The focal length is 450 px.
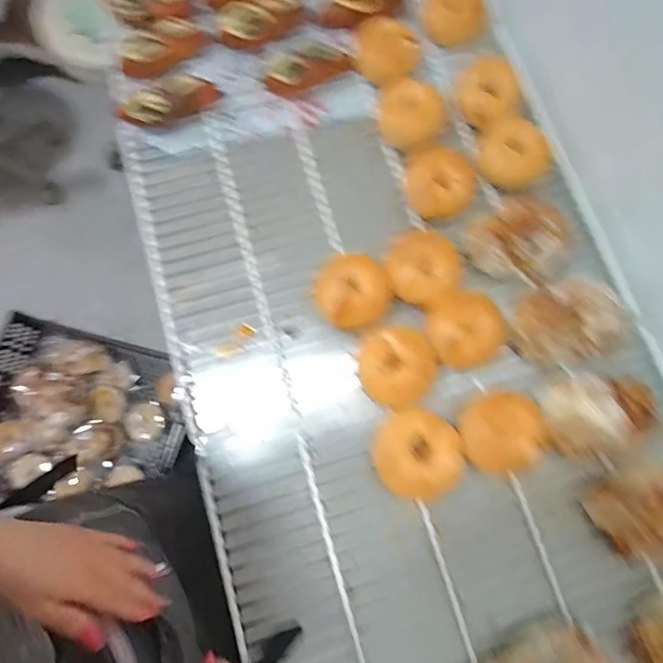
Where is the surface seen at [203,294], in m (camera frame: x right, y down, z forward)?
(-0.169, -0.049, 0.589)

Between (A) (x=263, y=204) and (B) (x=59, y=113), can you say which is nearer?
(A) (x=263, y=204)

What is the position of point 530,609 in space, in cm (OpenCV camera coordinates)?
(22.3, 31.1, 50.0)

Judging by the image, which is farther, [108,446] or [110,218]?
[110,218]

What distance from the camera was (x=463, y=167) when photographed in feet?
1.953

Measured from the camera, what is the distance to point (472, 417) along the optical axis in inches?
20.65

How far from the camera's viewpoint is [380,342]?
1.773 ft

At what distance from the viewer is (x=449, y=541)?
532 mm

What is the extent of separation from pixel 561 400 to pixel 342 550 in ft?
1.026

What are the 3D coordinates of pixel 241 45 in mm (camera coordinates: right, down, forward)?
(-133, -420, 656)

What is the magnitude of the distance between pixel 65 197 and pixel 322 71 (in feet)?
3.604

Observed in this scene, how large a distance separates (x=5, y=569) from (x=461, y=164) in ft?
2.078

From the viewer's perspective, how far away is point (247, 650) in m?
0.487

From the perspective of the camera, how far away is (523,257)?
0.577 meters

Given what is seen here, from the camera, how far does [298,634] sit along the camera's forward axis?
49.4cm

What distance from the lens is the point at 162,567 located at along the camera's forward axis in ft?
1.370

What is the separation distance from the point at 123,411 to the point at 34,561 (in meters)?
0.919

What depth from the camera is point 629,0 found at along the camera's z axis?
2.862ft

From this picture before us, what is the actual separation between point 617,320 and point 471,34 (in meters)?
0.460

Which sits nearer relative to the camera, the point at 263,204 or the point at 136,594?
the point at 136,594

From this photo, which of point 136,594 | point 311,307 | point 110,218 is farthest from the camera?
point 110,218

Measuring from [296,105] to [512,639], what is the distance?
736mm

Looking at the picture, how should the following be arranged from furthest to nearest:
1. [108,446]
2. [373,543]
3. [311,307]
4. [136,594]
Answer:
[108,446], [311,307], [373,543], [136,594]
